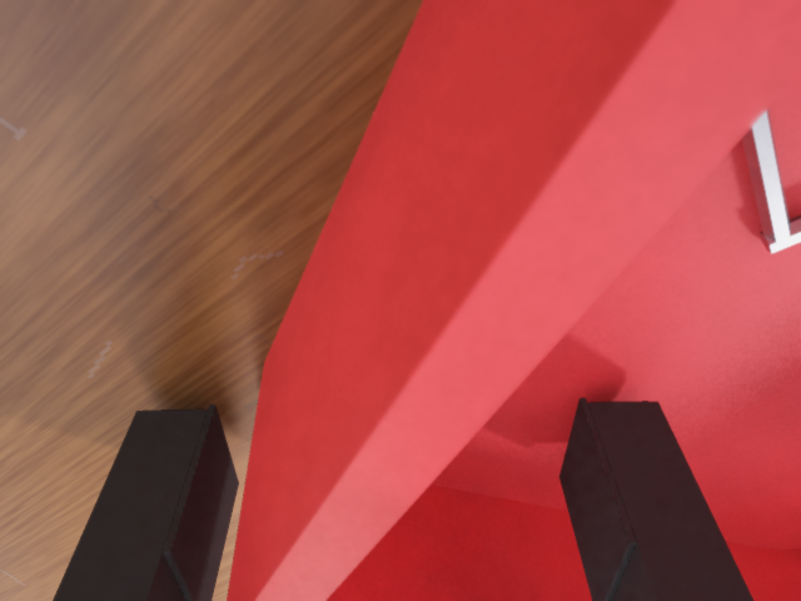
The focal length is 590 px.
depth at the hex key (cm) ... 8
hand lateral shift for the hex key (cm) ... 5 to the right
